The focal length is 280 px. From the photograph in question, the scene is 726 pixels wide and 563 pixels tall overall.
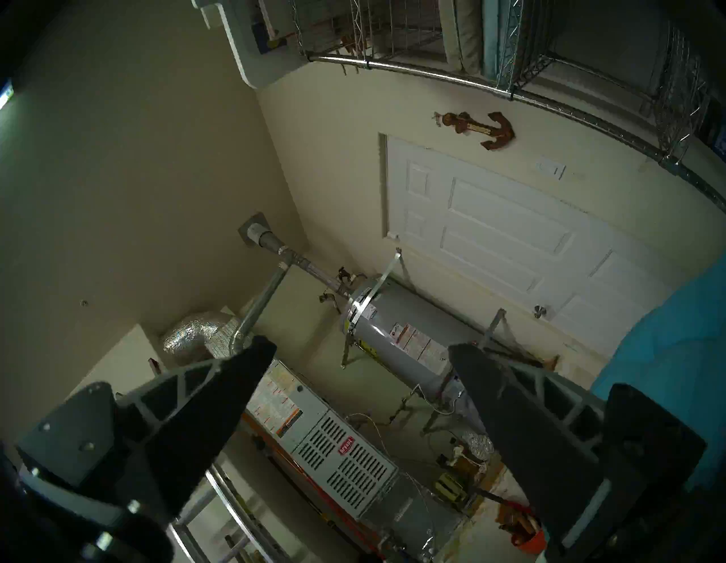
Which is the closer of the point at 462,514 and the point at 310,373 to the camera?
the point at 462,514

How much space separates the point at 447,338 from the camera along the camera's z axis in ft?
6.236

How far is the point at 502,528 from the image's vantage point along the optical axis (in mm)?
1074

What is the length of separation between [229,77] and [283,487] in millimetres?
2762

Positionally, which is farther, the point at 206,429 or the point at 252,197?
the point at 252,197

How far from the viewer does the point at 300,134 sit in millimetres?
1897

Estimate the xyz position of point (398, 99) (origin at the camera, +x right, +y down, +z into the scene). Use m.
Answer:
(0.178, -0.842, 1.224)

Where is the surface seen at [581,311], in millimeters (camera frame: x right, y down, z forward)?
(1207, 177, 1377)

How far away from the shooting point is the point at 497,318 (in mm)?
1779

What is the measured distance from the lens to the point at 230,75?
1643mm

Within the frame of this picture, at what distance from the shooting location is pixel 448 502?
4.668 feet

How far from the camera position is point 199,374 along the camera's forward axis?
0.263 ft

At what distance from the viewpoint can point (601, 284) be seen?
3.893 feet

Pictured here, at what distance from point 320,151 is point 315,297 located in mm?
1465

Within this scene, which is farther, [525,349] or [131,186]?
[525,349]

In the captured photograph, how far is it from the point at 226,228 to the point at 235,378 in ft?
8.220

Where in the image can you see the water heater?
[396,342]

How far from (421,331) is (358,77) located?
1.589 m
